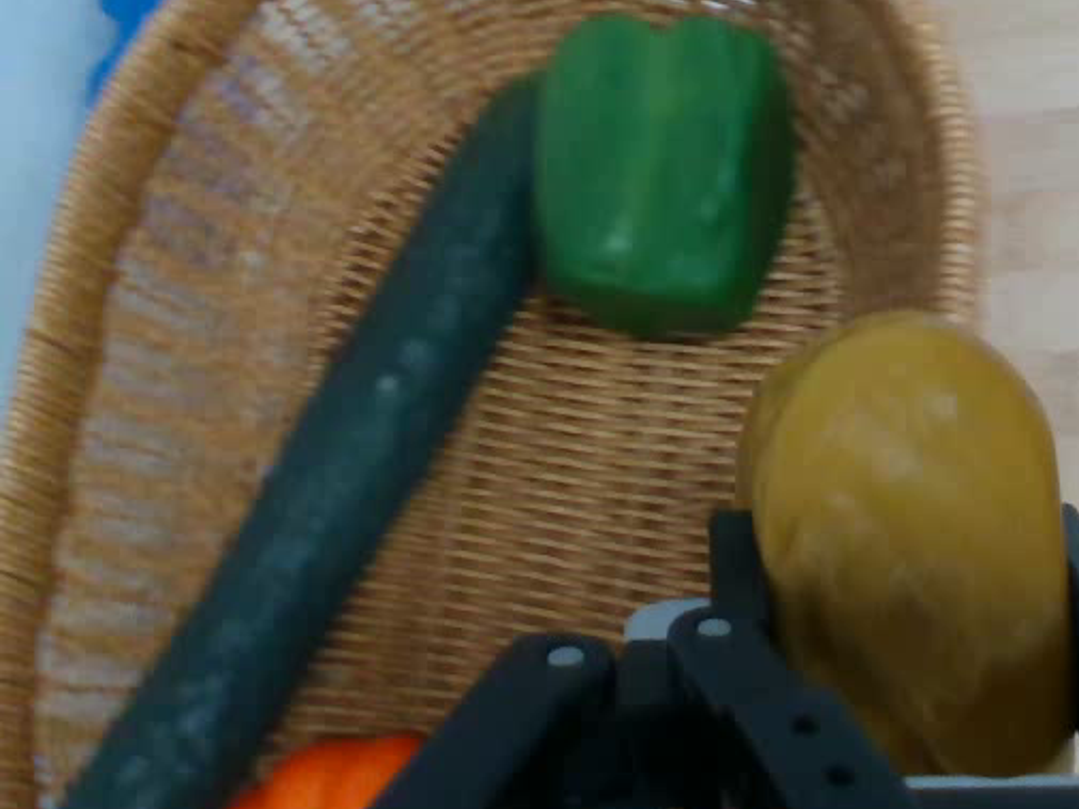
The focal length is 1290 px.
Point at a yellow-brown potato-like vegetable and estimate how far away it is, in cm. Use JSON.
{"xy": [900, 474], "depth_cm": 16.4}
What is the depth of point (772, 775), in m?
0.11
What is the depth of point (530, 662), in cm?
14.0
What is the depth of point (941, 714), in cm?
16.4
